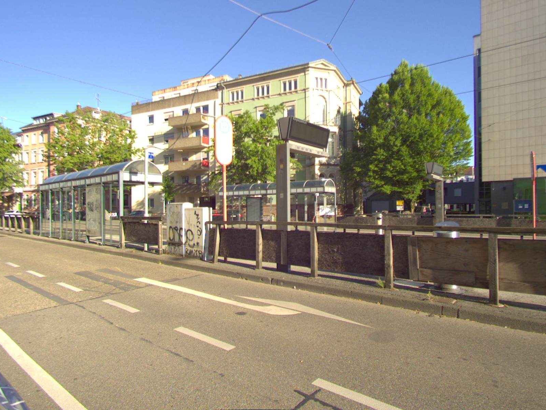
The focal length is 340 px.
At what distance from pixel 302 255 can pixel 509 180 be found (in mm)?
34815

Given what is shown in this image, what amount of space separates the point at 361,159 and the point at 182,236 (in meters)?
27.1

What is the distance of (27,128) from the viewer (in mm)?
57630

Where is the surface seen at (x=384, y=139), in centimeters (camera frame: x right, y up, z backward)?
(1028, 585, -3182)

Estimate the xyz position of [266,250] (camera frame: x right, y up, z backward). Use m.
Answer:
(-0.14, -0.95, -7.33)

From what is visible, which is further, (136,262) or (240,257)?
(136,262)

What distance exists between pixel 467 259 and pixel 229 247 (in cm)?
492

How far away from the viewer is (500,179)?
3372 centimetres

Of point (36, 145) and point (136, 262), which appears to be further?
point (36, 145)

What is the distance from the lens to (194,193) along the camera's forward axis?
1585 inches

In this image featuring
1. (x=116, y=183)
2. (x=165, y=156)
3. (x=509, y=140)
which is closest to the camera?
(x=116, y=183)

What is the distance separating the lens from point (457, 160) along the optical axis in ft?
107

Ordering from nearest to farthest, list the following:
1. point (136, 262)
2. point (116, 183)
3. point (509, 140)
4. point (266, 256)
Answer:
point (266, 256) → point (136, 262) → point (116, 183) → point (509, 140)

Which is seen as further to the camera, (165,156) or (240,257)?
(165,156)

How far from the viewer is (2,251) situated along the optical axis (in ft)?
38.8

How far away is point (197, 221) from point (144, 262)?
6.47 ft

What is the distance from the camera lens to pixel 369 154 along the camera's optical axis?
116 ft

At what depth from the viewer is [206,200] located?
1629 inches

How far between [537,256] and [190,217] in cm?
716

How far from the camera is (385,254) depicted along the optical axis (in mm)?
5684

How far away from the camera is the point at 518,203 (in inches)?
1138

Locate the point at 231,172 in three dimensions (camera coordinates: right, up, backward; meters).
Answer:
(-4.87, 3.71, -39.80)

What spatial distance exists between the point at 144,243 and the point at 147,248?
0.97ft
